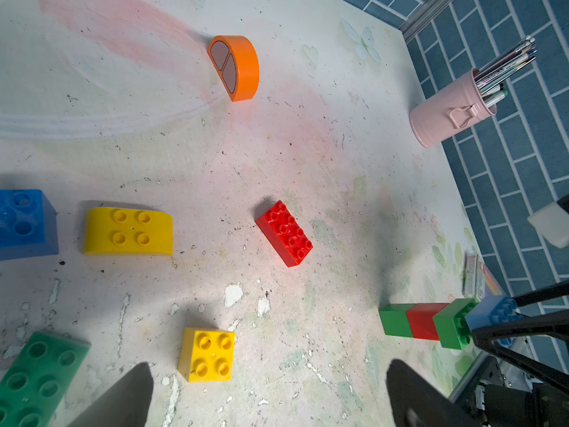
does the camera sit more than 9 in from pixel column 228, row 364 No
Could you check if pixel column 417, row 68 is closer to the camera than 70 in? Yes
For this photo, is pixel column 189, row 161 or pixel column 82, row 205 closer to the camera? Pixel column 82, row 205
